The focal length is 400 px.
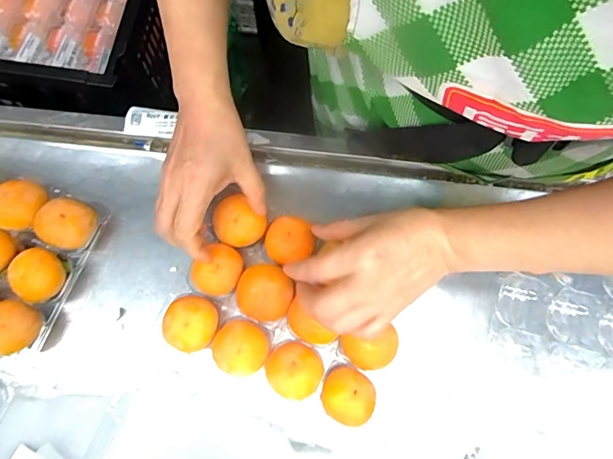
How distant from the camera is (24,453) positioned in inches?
13.76

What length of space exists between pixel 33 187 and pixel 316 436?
357mm

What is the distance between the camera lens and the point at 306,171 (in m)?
0.44

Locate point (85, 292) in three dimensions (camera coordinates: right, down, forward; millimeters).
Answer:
(-224, 64, 407)

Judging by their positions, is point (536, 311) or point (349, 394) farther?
point (536, 311)

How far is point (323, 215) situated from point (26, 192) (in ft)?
0.95

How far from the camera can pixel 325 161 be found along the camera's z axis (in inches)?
17.46

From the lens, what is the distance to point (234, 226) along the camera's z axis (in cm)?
37.9

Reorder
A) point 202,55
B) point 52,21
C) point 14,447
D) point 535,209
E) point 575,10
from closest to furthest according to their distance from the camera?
point 575,10
point 535,209
point 202,55
point 14,447
point 52,21

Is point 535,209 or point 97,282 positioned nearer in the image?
point 535,209

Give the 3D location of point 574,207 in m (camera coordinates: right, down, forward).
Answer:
(0.168, -0.014, 0.250)

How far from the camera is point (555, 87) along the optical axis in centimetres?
18.7

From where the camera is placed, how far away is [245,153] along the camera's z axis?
343 millimetres

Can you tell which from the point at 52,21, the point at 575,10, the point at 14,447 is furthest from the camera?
the point at 52,21

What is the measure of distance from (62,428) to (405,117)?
0.40 m

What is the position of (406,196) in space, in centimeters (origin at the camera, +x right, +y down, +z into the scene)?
(11.3, -3.7, 45.3)

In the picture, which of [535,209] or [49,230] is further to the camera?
[49,230]

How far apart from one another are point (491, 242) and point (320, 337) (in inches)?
6.49

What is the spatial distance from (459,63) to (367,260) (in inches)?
5.52

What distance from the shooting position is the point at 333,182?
0.44 metres

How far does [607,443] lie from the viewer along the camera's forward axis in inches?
14.35

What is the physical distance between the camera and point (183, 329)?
1.161 feet

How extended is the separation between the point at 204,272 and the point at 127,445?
169 millimetres
